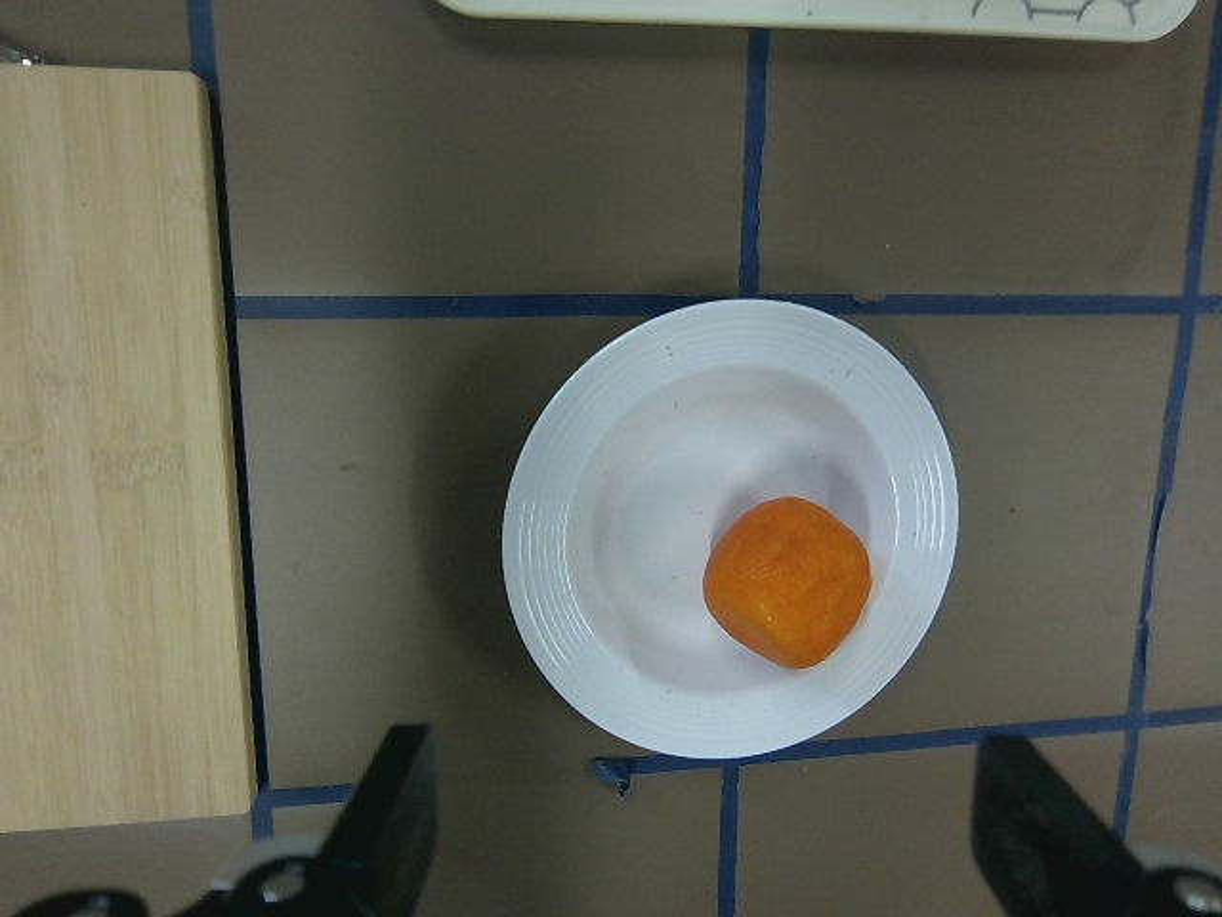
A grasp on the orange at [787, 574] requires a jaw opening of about 0.074 metres.
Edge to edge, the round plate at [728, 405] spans 0.224 metres.
